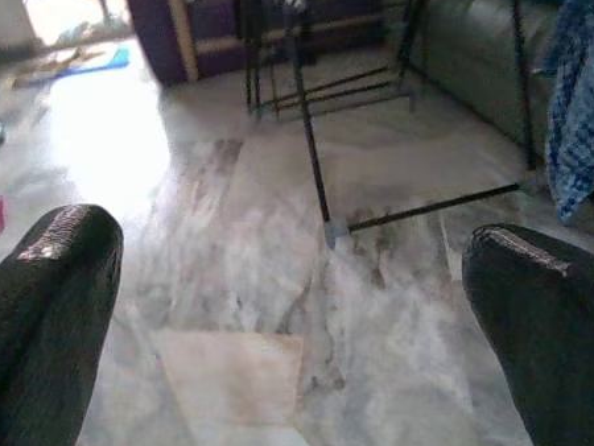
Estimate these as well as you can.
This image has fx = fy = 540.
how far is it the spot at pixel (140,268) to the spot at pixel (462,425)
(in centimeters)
approx 76 centimeters
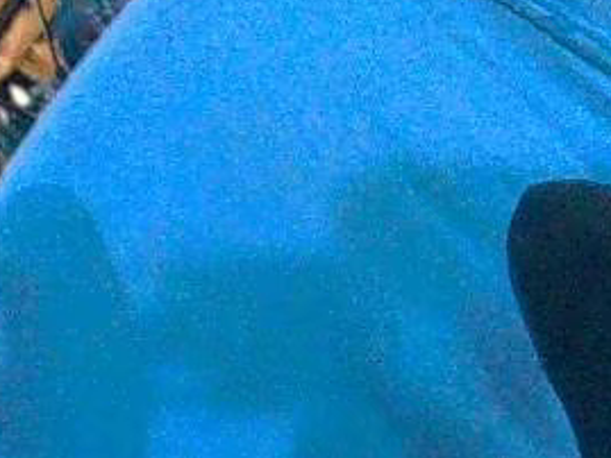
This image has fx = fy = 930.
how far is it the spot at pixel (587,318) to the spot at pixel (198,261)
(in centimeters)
approx 5 centimeters
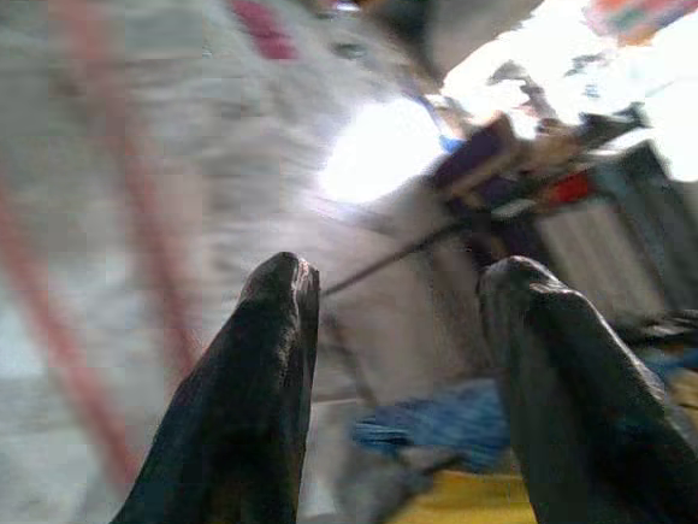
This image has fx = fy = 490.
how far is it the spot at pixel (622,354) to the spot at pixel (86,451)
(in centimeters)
approx 93 centimeters
